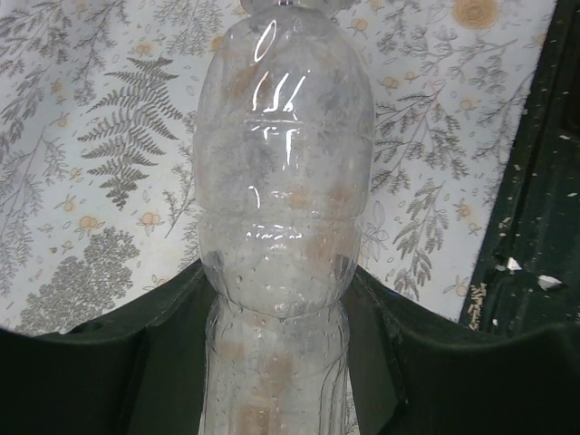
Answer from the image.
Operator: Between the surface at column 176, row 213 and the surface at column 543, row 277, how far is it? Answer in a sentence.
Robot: That's roughly 0.302m.
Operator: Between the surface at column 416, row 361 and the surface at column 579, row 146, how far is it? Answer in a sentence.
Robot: That's roughly 0.332m.
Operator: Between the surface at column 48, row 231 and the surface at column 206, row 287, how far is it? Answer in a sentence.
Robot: That's roughly 0.274m.
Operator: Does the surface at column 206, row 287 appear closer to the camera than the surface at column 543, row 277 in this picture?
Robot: yes
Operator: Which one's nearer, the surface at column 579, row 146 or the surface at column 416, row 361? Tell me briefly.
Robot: the surface at column 416, row 361
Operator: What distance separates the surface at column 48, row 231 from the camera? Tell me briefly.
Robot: Looks like 0.322m.
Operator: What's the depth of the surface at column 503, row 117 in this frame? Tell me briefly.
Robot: Roughly 0.300m.
